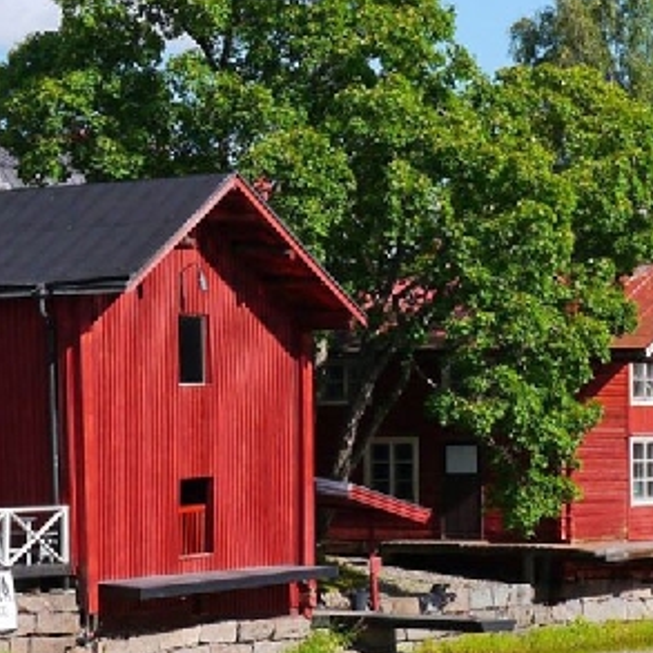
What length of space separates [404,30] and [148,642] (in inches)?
518

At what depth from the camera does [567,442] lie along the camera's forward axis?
4828 centimetres

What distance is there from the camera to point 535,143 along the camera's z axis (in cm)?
4769

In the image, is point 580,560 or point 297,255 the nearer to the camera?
point 297,255

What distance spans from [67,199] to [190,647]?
736cm

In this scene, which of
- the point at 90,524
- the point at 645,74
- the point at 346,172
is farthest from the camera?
the point at 645,74

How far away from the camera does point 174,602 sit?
40.1 metres

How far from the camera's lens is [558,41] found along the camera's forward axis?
75435mm

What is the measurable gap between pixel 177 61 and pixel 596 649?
13.3 m

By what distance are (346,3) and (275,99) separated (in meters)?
2.10

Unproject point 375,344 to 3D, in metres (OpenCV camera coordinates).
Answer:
(0.92, 0.33, 49.12)

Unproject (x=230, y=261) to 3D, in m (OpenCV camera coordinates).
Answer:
(-1.53, -1.03, 41.82)

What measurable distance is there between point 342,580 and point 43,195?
10.2 metres

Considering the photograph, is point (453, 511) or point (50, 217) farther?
point (453, 511)

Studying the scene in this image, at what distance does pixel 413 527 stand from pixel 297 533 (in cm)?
909

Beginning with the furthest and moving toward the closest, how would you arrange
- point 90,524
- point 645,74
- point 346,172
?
point 645,74 → point 346,172 → point 90,524

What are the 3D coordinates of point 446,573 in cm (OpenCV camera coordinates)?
(238, 489, 5158)

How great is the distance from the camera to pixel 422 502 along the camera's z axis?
5203 centimetres

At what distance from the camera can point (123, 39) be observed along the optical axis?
4670 cm

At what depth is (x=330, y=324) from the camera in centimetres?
4341

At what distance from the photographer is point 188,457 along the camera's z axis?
40.8 meters

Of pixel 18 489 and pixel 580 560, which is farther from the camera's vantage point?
pixel 580 560

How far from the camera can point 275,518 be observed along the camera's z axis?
140 feet
